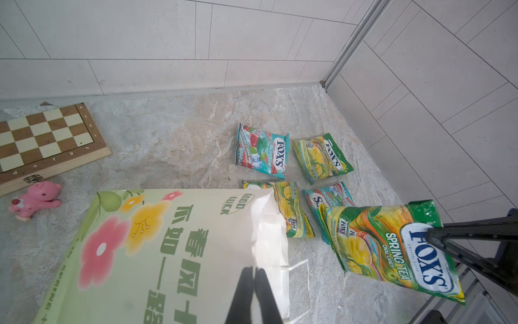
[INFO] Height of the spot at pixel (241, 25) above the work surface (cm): 15.9
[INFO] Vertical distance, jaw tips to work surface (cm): 28.9
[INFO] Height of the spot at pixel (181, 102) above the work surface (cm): 0.0
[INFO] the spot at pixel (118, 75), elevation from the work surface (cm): 2.3
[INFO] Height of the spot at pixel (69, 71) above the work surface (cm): 3.4
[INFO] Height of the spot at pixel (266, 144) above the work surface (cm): 2.1
